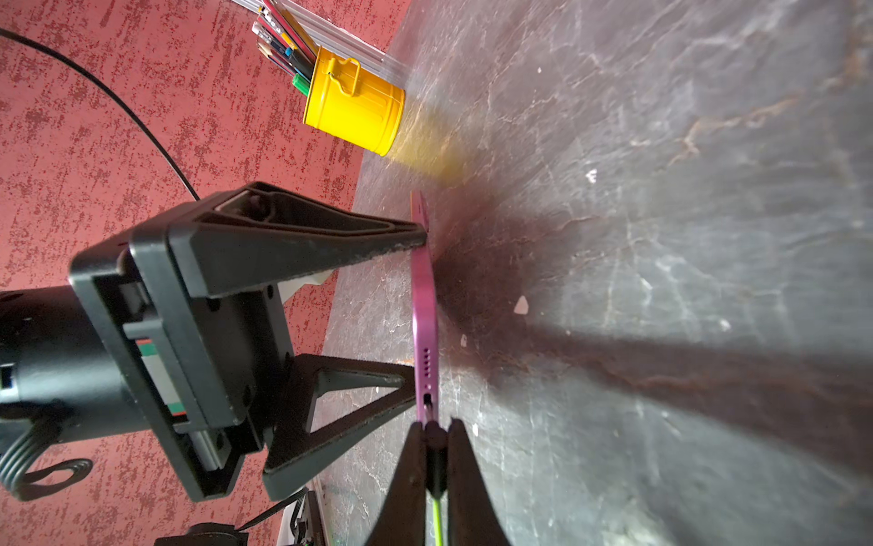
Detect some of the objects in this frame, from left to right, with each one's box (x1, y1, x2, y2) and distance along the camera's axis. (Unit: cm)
- pencil: [258, 42, 312, 85], 35.8 cm
- yellow metal bucket: [304, 47, 405, 156], 38.6 cm

